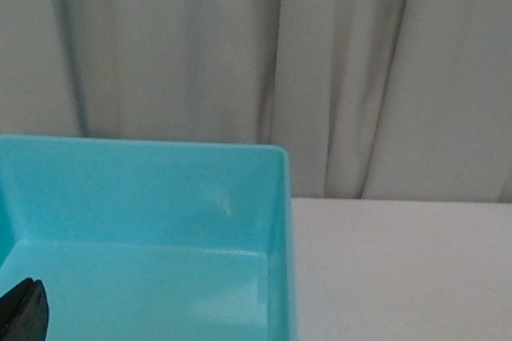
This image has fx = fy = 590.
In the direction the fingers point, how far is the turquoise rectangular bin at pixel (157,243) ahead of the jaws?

32.0 centimeters ahead.

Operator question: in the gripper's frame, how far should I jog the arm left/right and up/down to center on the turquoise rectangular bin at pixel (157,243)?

Move 6.2 centimeters to the left and 24.2 centimeters down.

